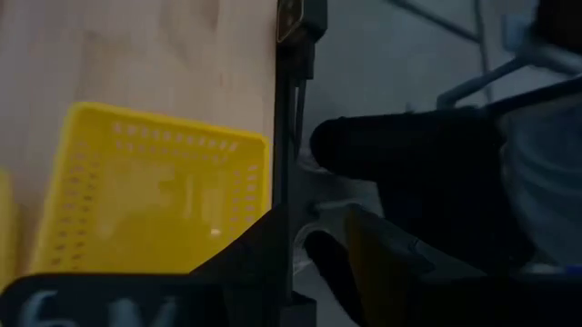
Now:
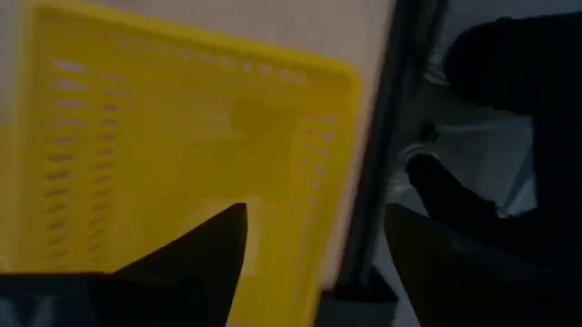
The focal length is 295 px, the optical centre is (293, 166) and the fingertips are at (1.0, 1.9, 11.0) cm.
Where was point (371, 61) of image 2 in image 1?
[267, 139]
